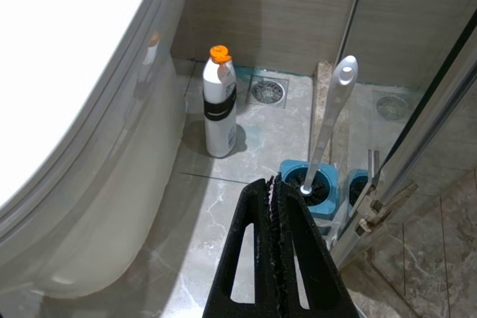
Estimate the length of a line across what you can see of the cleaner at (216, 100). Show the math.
True size ~ 6.0 cm
Edge pixels: (204, 101), (235, 100)
Size in pixels = sqrt((235 - 204)**2 + (101 - 100)**2) = 31 px
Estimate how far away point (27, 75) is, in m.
0.376
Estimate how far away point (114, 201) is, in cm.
58.5
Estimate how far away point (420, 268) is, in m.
0.690
